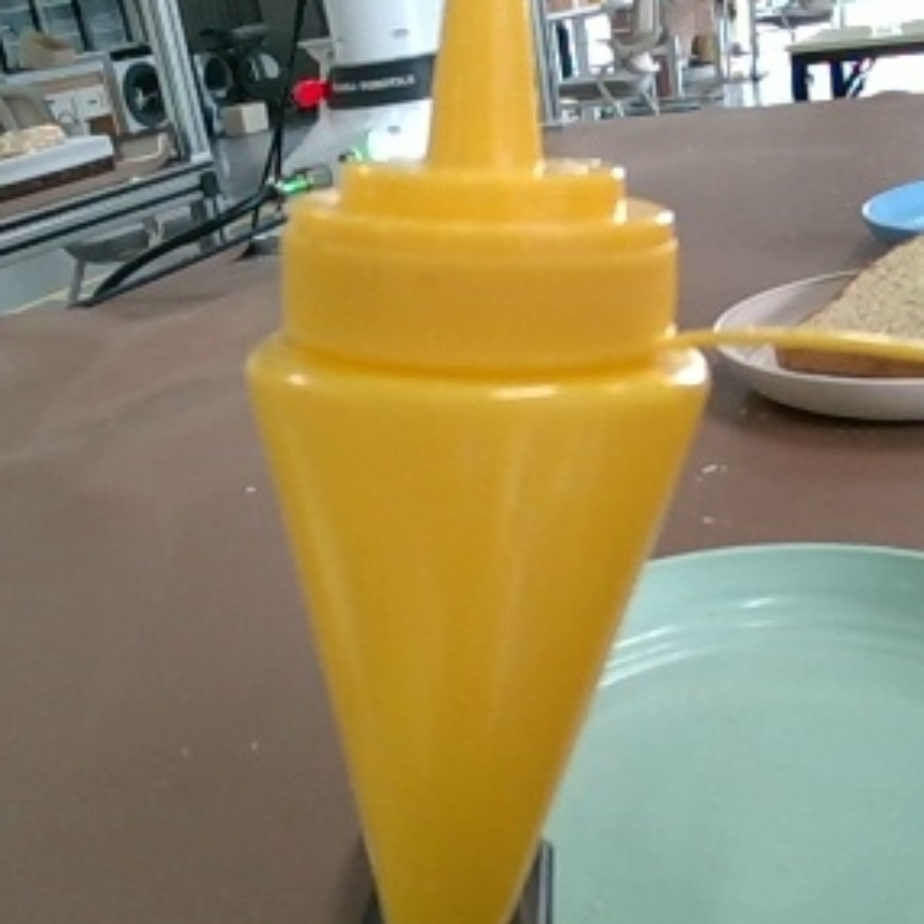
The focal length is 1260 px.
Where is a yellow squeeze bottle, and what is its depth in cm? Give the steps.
Location: (473, 389)
Opposite edges: (277, 484), (631, 586)
Size in pixels = sqrt((631 - 277)**2 + (586 - 484)**2) = 368 px
Real size ~ 3.3 cm
Distance = focal length * real size / size in pixels = 1260 * 3.3 / 368 = 11.3 cm
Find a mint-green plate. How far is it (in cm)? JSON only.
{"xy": [896, 796], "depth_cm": 30.6}
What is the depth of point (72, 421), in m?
0.706
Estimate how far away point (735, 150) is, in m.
1.311
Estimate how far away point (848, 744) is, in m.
0.328
